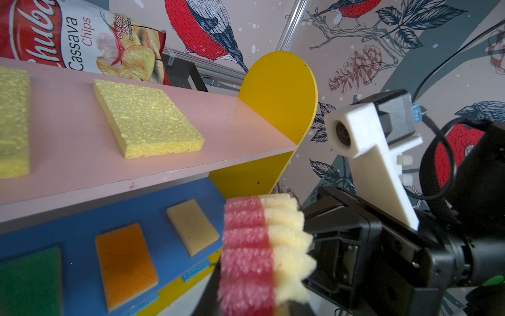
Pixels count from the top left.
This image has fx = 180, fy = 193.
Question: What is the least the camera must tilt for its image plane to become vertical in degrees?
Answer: 28

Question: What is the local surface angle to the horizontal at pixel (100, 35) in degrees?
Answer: 72

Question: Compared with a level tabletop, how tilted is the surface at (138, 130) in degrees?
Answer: 1

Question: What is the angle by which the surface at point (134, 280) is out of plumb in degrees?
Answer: 89

